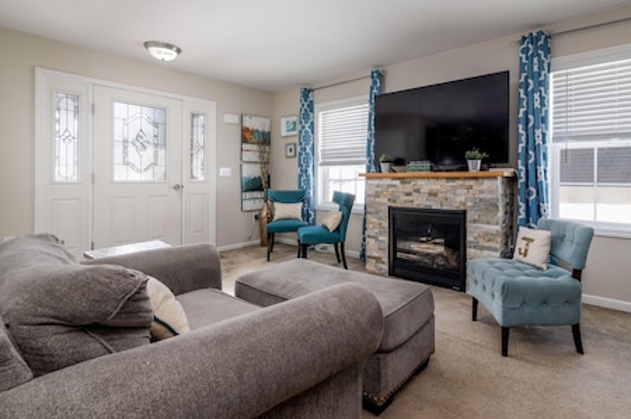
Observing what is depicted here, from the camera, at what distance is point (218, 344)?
34.5 inches

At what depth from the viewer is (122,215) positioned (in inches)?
182

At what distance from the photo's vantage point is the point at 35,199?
4023 mm

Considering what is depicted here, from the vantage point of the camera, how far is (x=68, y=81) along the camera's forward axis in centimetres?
415

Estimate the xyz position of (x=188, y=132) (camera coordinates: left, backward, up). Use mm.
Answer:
(1659, -5101, 1040)

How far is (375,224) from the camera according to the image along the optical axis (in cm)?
415

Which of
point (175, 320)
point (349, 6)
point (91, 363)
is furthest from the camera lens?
point (349, 6)

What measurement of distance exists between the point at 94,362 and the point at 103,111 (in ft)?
14.2

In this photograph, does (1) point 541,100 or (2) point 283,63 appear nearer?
(1) point 541,100

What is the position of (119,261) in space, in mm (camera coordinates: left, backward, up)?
(973, -1977, -263)

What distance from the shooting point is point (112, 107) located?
4481mm

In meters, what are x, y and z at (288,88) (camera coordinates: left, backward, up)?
(0.39, -5.72, 1.89)

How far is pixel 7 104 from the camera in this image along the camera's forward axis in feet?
12.6

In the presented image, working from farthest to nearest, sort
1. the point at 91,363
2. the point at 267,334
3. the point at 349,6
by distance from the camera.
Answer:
the point at 349,6, the point at 267,334, the point at 91,363

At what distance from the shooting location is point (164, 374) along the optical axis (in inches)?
30.5

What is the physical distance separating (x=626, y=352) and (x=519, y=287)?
34.6 inches

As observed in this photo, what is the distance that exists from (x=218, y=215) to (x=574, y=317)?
4.57m

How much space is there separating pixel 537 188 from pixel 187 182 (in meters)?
4.27

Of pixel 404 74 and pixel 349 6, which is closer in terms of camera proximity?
pixel 349 6

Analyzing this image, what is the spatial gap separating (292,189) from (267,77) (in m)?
1.63

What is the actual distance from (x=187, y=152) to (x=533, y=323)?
4.54 m

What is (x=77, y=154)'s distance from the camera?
428 cm

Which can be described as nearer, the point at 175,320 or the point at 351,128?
the point at 175,320
